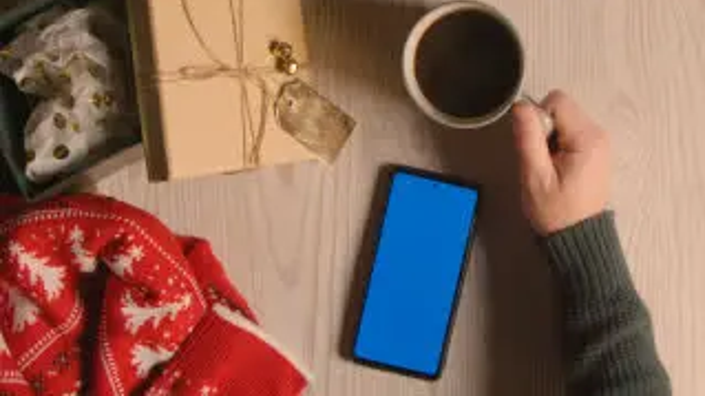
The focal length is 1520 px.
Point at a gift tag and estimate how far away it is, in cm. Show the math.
Location: (312, 120)
Opposite edges: (281, 89), (341, 147)
Size in pixels = sqrt((341 - 281)^2 + (147 - 89)^2) = 83 px
Real size: about 6.1 cm
Distance = focal length * real size / size in pixels = 1520 * 6.1 / 83 = 111.7 cm
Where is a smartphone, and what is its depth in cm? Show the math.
Location: (416, 273)
Opposite edges: (396, 370), (438, 175)
Size in pixels = sqrt((438 - 396)^2 + (370 - 175)^2) = 199 px
Real size: about 15.2 cm
Distance = focal length * real size / size in pixels = 1520 * 15.2 / 199 = 116.1 cm
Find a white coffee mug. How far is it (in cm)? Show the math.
Location: (429, 105)
Opposite edges: (416, 25), (551, 133)
Size in pixels = sqrt((551 - 416)^2 + (133 - 25)^2) = 173 px
Real size: about 12.4 cm
Distance = focal length * real size / size in pixels = 1520 * 12.4 / 173 = 108.9 cm
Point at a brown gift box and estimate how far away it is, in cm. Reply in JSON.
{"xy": [215, 76], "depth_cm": 107.1}
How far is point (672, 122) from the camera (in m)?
1.174
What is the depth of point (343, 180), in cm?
116.9
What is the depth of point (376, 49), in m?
1.168
